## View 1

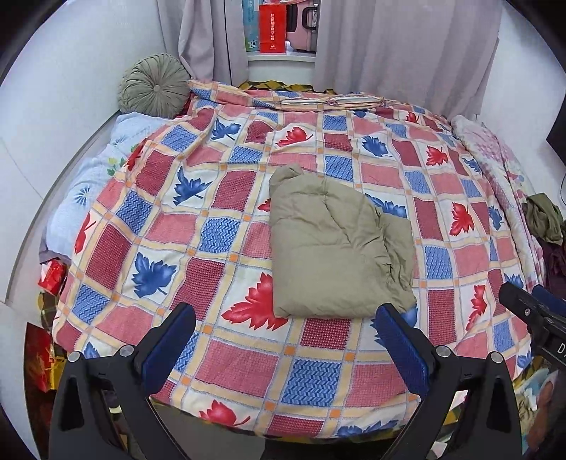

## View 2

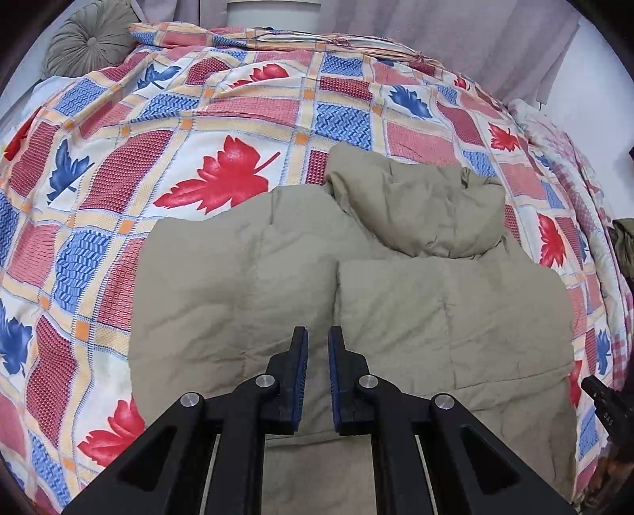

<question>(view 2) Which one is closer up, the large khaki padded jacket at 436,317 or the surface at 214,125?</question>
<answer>the large khaki padded jacket at 436,317</answer>
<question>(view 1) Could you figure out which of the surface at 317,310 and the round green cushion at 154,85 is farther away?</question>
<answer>the round green cushion at 154,85</answer>
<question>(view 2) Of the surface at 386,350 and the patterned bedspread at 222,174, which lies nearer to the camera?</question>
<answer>the surface at 386,350</answer>
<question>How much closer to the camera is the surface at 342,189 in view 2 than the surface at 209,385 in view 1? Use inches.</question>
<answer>4 inches</answer>
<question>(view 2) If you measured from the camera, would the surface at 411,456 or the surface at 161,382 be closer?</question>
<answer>the surface at 411,456</answer>
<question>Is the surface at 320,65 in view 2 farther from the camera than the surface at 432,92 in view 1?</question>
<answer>no</answer>
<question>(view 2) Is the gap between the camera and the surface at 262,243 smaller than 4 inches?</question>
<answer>no</answer>
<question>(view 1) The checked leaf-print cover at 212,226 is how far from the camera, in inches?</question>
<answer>21 inches</answer>
